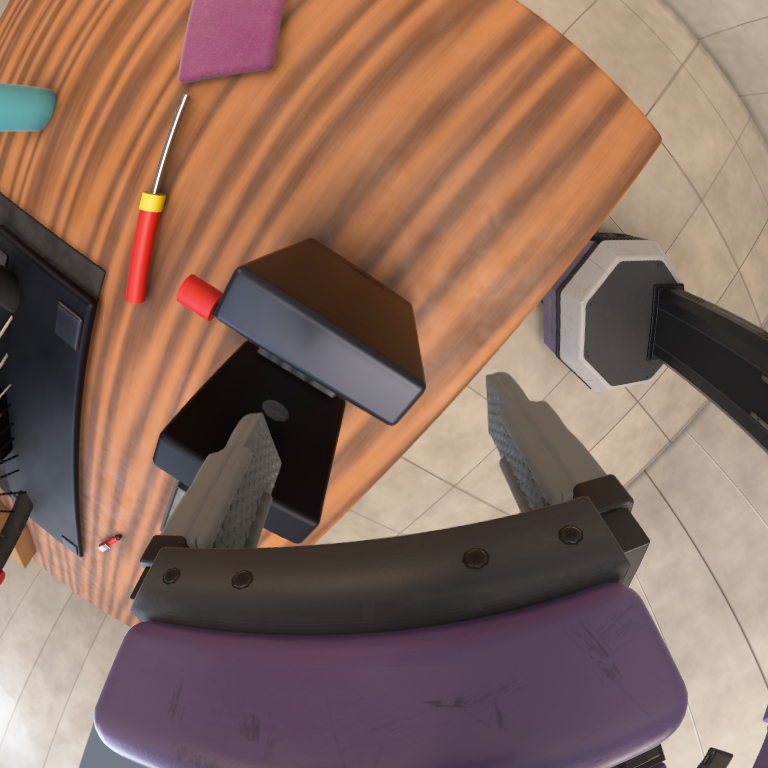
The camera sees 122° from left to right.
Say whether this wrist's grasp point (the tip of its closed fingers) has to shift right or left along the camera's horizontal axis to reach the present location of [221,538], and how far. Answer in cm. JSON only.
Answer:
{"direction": "left", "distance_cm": 4.6}

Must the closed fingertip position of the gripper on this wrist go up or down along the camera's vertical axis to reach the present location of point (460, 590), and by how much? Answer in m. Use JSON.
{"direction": "down", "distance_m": 0.016}

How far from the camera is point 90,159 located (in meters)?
0.302

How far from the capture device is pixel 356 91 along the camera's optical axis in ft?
0.947

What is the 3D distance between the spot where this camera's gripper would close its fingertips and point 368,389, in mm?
72

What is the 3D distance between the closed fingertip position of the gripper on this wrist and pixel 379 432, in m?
0.332

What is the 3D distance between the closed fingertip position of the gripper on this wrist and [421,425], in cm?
32.8

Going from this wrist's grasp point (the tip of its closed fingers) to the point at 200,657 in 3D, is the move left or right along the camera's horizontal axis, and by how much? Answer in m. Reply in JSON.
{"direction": "left", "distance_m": 0.027}

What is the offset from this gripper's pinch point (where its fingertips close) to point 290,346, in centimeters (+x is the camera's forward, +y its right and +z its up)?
(5.8, -5.3, 3.9)

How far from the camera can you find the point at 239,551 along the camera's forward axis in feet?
0.213

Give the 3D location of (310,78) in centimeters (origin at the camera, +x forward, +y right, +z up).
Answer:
(28.0, -7.8, 32.3)

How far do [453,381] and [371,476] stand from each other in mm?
190

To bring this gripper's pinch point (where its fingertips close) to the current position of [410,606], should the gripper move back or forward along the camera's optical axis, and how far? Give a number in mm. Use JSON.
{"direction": "back", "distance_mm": 103}

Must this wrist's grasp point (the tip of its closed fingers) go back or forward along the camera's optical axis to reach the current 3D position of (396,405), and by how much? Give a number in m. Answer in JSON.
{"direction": "forward", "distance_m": 0.075}

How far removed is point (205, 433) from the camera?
0.252 metres

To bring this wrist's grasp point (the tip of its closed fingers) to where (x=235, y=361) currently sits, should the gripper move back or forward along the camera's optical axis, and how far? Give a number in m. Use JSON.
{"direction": "forward", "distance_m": 0.191}

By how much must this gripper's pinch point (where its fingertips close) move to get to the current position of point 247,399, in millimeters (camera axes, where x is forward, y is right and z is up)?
(160, -121, 2)

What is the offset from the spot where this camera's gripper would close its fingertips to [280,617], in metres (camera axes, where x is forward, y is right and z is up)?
(-0.103, -0.014, -0.022)

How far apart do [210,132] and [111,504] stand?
2.435ft

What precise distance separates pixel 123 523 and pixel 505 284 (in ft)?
2.906
